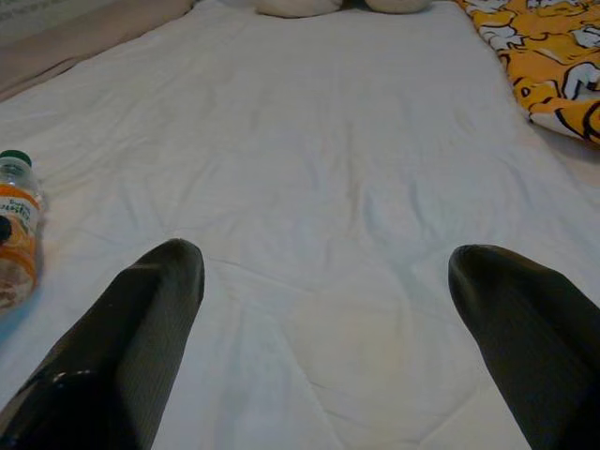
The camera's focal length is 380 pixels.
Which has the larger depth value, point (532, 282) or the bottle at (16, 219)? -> The bottle at (16, 219).
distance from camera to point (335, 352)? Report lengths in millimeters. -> 254 millimeters.
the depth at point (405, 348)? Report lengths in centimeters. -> 25.3 centimeters.
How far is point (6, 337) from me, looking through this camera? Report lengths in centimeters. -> 27.8 centimeters.
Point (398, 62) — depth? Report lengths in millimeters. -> 679 millimeters.
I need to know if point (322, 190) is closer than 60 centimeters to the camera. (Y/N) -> Y.
